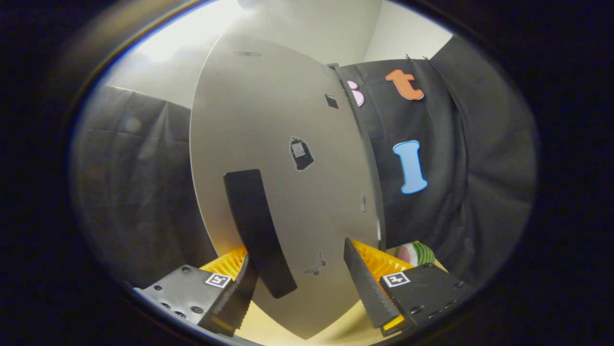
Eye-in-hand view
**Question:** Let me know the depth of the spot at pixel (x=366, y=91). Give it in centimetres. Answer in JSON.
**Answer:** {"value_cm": 77.8}

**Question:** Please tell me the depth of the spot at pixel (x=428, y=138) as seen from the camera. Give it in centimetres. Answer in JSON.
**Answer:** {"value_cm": 67.0}

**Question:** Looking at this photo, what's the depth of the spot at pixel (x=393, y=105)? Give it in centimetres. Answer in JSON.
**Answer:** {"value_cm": 72.4}

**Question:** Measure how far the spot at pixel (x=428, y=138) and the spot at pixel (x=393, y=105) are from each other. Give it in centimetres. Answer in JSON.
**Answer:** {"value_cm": 29.2}

